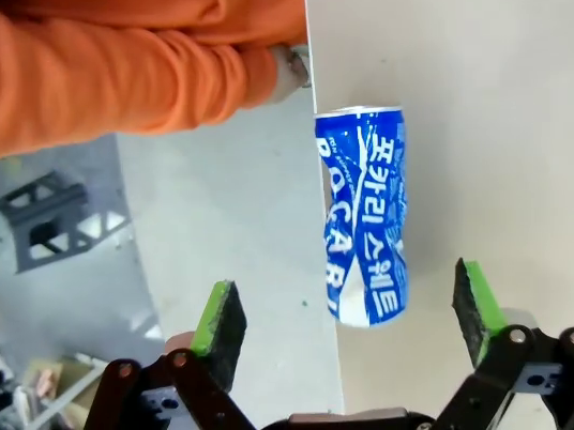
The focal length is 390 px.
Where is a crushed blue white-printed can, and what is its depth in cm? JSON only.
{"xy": [362, 230], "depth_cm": 21.2}
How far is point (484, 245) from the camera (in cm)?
24.1
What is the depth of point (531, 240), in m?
0.23
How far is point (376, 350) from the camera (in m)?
0.28
